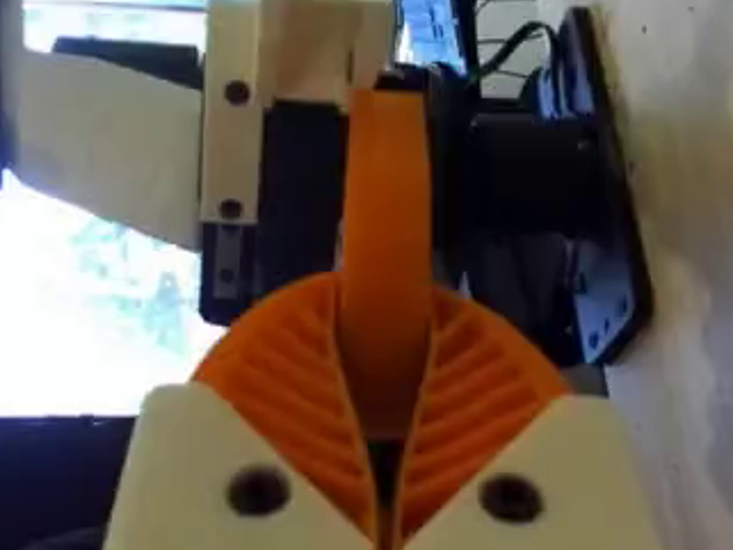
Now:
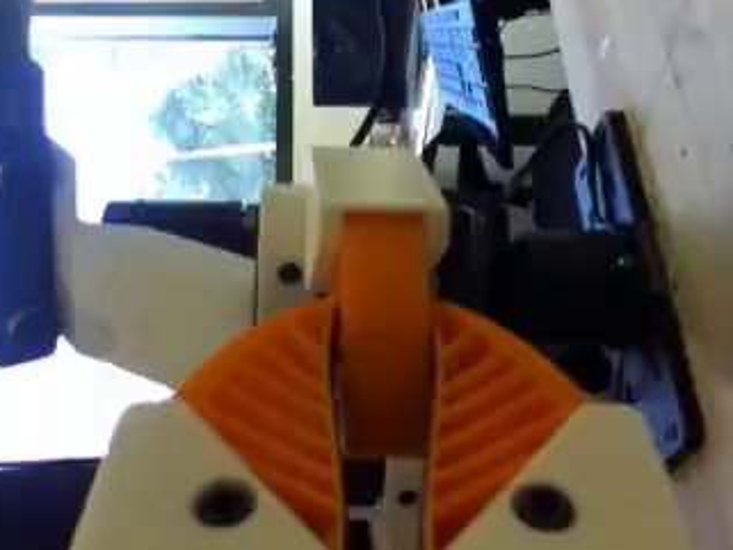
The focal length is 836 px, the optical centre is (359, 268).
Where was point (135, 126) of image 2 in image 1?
hidden
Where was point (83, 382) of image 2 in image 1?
[43, 343]
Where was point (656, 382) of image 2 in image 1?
[611, 261]
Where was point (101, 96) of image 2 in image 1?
hidden
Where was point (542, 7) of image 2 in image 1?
out of view
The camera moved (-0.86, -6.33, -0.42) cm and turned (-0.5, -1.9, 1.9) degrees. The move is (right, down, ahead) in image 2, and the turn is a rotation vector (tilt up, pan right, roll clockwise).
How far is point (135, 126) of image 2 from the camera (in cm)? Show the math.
Match in image 1: hidden, so can't triangulate
Depth by eye: about 166.9 cm
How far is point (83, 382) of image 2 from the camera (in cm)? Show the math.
Match in image 1: (43, 343)
Lens distortion: small
With the camera's turn undone = (43, 343) rotated by (0.5, 1.9, -1.9) degrees = (77, 345)
Disparity in y = 345 - 382 = -37 px
Pixels from centre = 345 - 268 = 77 px
Depth = (focal length * move down - pixels from centre * move ahead) / disparity = (836 * (-6.33) - 77 * (-0.42)) / (-37) = (-5291.88 - (-32.34)) / (-37) = -5259.54 / (-37) = 142.1 cm
